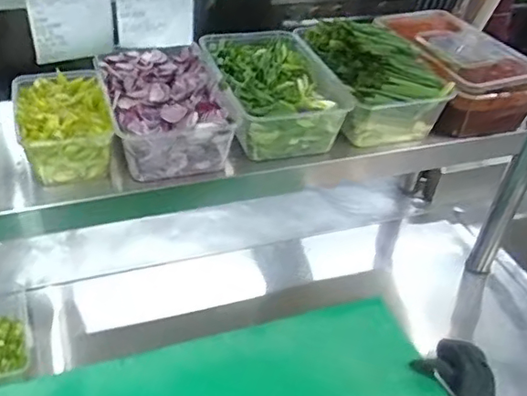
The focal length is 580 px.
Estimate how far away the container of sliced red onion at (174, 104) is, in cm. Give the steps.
Edge pixels: (152, 48), (193, 175)
Real size ≈ 18.6 cm
Size in the image = √((193 − 152)² + (175 − 48)²) = 133 px
Distance = focal length × real size ÷ size in the image = 580 × 18.6 ÷ 133 = 81.1 cm
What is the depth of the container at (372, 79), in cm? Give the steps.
Edge pixels: (350, 19), (409, 142)
Real size ≈ 21.0 cm
Size in the image = √((409 − 350)² + (142 − 19)²) = 136 px
Distance = focal length × real size ÷ size in the image = 580 × 21.0 ÷ 136 = 89.6 cm
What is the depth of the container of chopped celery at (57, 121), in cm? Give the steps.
Edge pixels: (58, 71), (58, 184)
Real size ≈ 14.7 cm
Size in the image = 184 − 71 = 113 px
Distance = focal length × real size ÷ size in the image = 580 × 14.7 ÷ 113 = 75.5 cm
